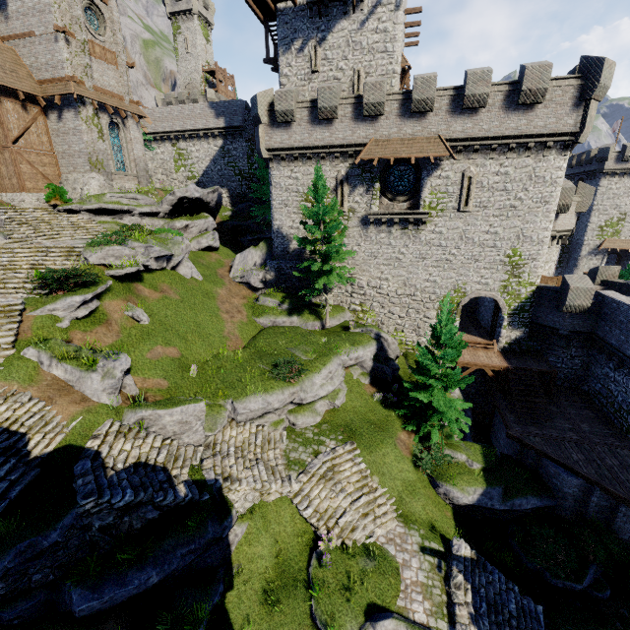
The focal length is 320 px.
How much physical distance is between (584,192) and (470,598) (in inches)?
1102

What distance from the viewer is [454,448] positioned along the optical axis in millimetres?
17188

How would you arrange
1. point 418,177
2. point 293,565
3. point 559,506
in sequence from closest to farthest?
point 293,565, point 559,506, point 418,177

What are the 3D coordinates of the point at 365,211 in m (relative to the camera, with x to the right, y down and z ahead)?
(3.71, -7.60, 23.05)

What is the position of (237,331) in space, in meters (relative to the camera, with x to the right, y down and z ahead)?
(-5.28, 1.11, 21.52)

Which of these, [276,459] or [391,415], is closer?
[276,459]

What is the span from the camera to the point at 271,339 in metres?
21.0

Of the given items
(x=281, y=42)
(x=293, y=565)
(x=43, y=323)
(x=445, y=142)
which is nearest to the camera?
(x=293, y=565)

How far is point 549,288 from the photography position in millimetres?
21281

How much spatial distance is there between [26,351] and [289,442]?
39.1 feet

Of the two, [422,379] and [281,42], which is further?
[281,42]

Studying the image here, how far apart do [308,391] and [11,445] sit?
11.8m

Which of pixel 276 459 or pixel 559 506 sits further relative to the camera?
pixel 559 506

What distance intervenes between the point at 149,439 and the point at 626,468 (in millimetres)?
22438

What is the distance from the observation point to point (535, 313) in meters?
22.4

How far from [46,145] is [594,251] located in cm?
6628

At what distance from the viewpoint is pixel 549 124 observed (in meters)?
18.6

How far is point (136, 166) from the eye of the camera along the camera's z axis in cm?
2770

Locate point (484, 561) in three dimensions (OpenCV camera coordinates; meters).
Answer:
(7.20, 10.46, 13.36)

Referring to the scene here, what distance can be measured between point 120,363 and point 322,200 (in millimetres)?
14594

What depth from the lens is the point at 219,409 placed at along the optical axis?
1503 centimetres

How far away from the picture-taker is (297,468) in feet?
48.4

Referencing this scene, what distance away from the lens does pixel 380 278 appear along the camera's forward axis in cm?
2434
